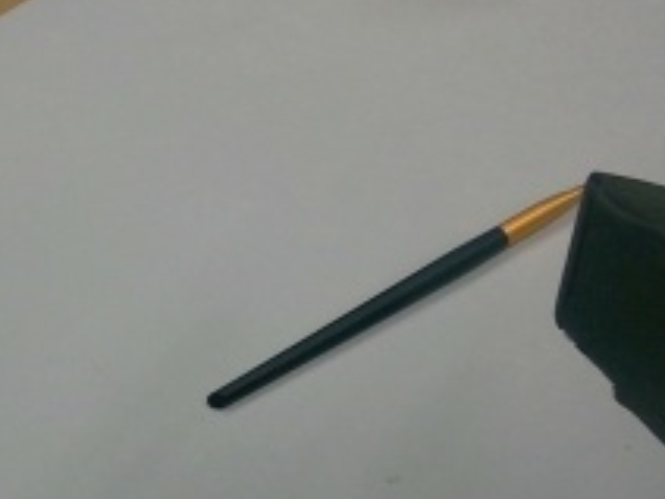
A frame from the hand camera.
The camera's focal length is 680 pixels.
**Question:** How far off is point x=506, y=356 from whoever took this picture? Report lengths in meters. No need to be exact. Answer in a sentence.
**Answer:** Point x=506, y=356 has a depth from the camera of 0.21 m.

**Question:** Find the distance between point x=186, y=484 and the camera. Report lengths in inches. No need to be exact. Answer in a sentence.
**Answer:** Point x=186, y=484 is at a depth of 8 in.

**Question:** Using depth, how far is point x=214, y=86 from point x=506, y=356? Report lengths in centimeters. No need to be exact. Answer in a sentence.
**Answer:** The straight-line distance between point x=214, y=86 and point x=506, y=356 is 20 cm.

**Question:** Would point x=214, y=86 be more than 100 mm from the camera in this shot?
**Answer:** Yes

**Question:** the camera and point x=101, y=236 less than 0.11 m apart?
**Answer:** No

